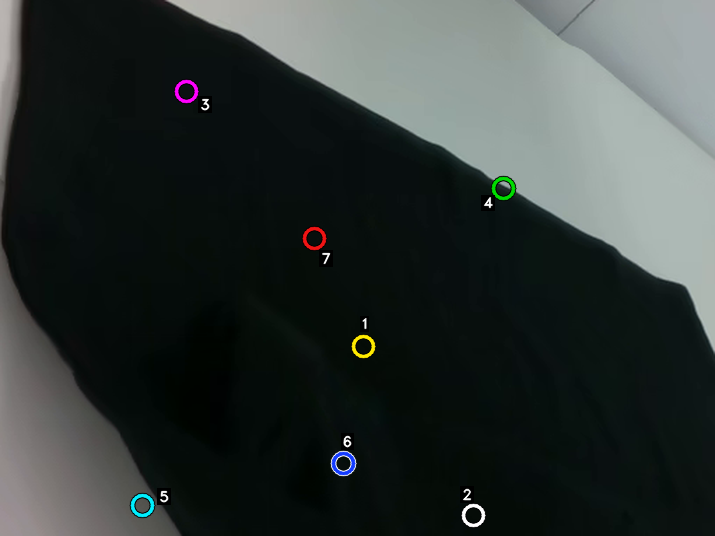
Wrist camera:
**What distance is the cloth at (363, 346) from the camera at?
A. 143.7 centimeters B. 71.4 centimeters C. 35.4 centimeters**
C.

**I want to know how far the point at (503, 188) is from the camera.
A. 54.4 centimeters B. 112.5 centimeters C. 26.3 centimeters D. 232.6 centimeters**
A.

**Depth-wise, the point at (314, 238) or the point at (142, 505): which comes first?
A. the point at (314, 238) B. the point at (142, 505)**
B.

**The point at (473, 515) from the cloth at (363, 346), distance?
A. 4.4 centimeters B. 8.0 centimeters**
B.

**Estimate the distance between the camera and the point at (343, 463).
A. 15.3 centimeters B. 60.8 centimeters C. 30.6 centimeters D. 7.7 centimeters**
C.

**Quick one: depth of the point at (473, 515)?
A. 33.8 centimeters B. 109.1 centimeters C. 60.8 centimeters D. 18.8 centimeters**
A.

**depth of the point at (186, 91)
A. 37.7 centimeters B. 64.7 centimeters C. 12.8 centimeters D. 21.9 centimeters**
A.

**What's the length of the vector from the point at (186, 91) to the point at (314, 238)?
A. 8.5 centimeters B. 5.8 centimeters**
A.

